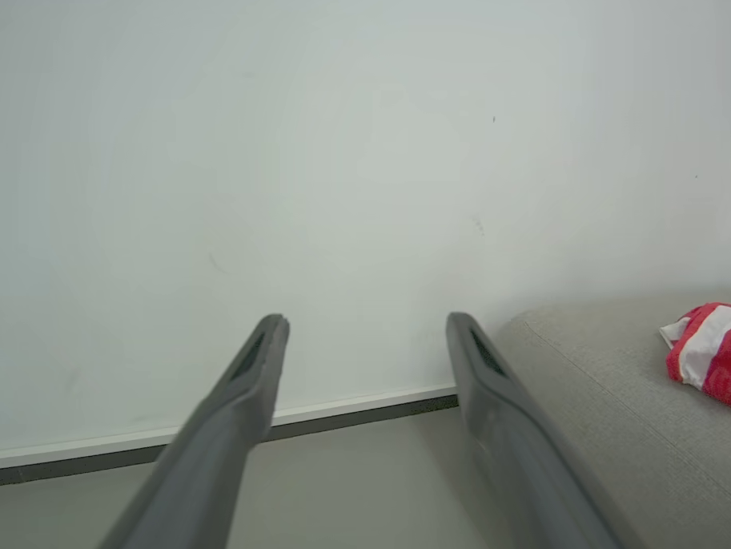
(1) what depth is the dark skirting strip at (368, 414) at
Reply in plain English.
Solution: The photo places the dark skirting strip at (368, 414) at a depth of 79.6 centimetres.
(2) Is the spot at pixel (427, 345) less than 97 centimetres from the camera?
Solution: Yep.
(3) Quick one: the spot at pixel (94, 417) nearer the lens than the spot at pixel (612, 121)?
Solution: Yep.
